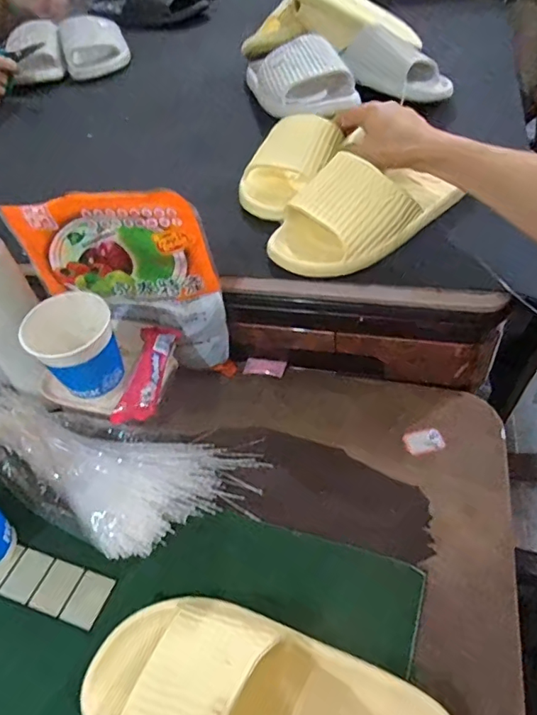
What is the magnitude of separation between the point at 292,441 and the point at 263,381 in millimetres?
91

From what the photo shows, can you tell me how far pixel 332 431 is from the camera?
1.611ft

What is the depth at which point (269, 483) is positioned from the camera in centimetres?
45.5

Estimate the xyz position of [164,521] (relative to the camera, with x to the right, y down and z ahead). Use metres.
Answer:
(-0.086, 0.139, 0.426)

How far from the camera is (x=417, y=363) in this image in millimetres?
513

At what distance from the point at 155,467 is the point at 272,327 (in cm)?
18.2

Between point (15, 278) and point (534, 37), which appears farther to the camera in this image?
point (534, 37)

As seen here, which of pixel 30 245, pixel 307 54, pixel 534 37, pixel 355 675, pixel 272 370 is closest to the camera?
pixel 355 675

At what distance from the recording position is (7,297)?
46.8 cm

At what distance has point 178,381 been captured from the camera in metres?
0.554

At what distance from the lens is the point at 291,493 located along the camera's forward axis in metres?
0.450

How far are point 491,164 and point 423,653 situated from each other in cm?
39.3

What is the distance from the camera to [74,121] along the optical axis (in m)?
0.789

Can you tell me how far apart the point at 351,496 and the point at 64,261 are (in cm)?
33.7

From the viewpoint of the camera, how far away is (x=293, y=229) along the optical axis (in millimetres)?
503

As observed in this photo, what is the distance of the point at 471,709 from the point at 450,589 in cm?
7.6

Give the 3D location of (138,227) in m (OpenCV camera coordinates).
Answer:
(-0.107, -0.108, 0.425)

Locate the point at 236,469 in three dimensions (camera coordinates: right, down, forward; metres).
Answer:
(-0.028, 0.103, 0.461)

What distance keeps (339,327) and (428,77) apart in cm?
44.0

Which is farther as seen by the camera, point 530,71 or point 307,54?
point 530,71

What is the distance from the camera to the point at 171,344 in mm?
498

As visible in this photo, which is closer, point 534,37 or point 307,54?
point 307,54

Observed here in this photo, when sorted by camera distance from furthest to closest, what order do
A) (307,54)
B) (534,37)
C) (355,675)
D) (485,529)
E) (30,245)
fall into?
1. (534,37)
2. (307,54)
3. (30,245)
4. (485,529)
5. (355,675)
